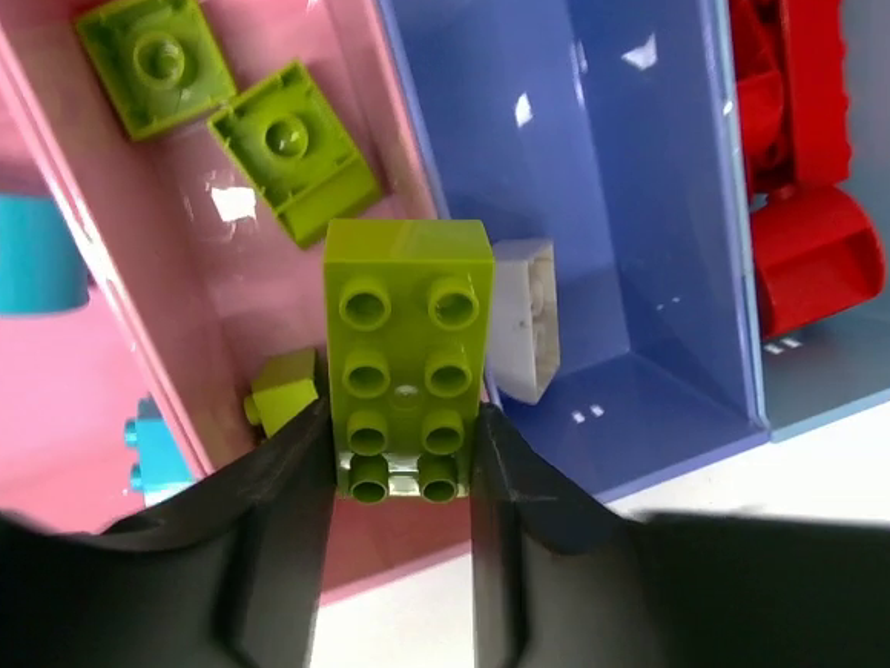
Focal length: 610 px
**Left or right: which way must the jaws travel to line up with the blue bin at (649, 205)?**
right

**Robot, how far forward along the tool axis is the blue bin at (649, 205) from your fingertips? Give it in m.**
about 0.068 meters

